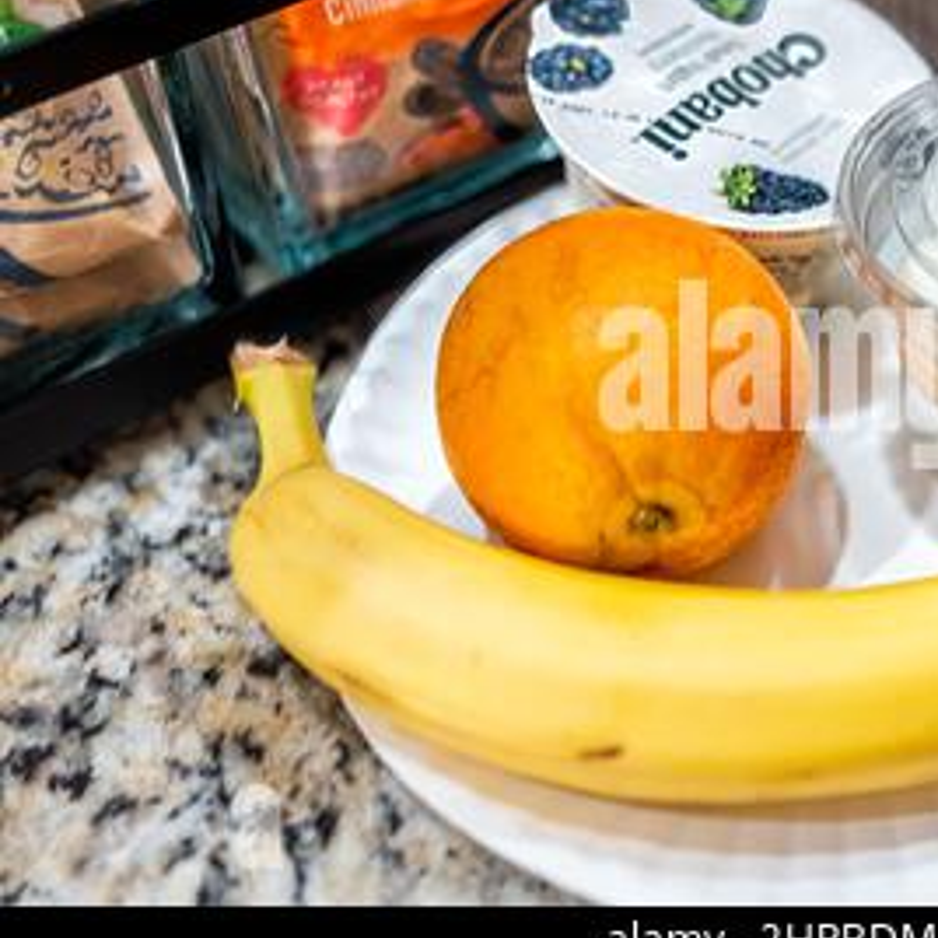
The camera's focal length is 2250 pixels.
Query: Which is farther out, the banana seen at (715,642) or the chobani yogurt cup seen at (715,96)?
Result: the chobani yogurt cup
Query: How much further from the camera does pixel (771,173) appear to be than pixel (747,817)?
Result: around 64 mm
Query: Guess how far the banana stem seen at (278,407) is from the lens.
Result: around 448 mm
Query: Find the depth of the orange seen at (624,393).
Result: around 417 mm
